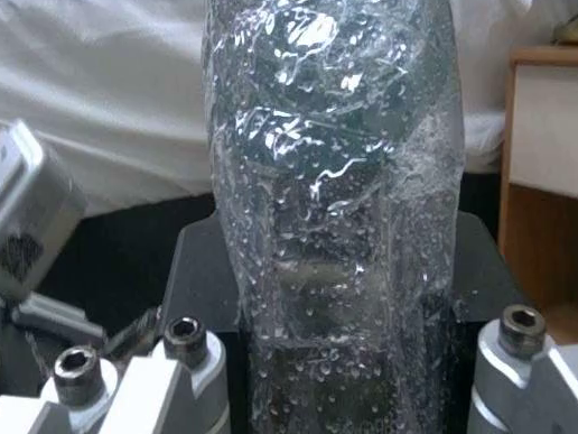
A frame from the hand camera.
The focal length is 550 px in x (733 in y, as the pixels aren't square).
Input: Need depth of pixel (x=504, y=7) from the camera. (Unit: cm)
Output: 88.3 cm
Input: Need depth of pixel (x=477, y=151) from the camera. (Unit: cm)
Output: 88.7 cm
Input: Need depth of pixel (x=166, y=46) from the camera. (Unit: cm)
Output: 67.9 cm
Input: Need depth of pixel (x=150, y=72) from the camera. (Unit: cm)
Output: 67.4 cm
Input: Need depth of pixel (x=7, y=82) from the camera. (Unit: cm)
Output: 57.4 cm
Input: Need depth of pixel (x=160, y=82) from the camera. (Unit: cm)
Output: 68.3 cm
